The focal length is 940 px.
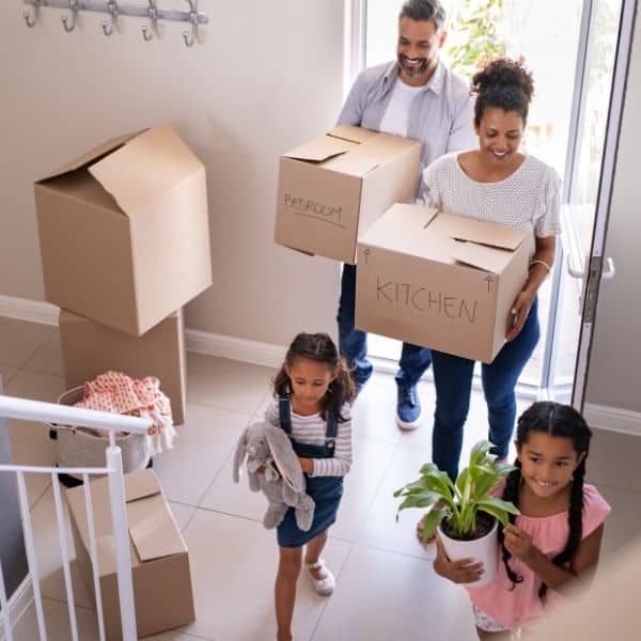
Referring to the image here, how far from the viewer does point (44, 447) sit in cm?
306

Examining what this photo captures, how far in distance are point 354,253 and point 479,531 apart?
99 centimetres

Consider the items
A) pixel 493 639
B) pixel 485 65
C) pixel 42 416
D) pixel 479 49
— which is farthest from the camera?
pixel 479 49

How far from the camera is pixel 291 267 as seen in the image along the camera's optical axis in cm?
331

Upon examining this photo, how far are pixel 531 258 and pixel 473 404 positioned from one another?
1034mm

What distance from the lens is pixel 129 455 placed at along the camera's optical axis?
9.18 feet

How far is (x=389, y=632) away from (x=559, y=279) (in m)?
1.24

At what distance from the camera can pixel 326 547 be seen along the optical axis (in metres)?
2.67

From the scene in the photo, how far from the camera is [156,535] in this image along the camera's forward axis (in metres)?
2.33

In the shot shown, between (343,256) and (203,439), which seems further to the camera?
(203,439)

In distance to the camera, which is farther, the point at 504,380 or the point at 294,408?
the point at 504,380

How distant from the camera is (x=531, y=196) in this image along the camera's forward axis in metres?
2.29

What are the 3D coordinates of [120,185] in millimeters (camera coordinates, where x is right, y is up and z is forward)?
(-582, 393, 2719)

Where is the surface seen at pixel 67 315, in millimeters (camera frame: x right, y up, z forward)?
(-809, 15, 2996)

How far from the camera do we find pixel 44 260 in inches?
115

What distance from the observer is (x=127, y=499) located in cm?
245

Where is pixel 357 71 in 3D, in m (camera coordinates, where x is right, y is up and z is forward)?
(0.12, 0.80, 2.99)

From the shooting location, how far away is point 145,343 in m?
3.03

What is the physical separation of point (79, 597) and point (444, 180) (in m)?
1.46

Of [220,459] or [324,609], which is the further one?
[220,459]

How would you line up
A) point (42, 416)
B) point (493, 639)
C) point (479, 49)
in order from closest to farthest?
point (42, 416) < point (493, 639) < point (479, 49)

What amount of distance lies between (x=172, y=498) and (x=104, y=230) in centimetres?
84

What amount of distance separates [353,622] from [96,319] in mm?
1216
